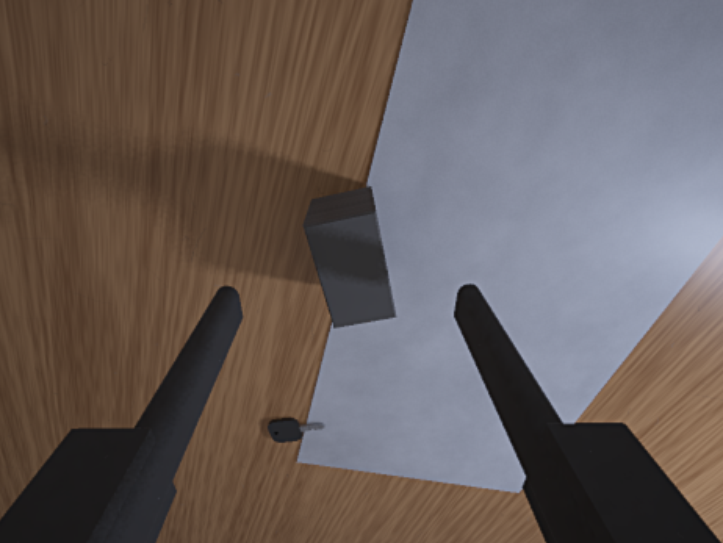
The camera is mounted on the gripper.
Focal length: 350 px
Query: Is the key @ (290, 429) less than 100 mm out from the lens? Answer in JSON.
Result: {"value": false}
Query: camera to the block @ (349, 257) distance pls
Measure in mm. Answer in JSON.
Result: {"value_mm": 172}
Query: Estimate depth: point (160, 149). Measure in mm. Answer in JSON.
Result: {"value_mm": 187}
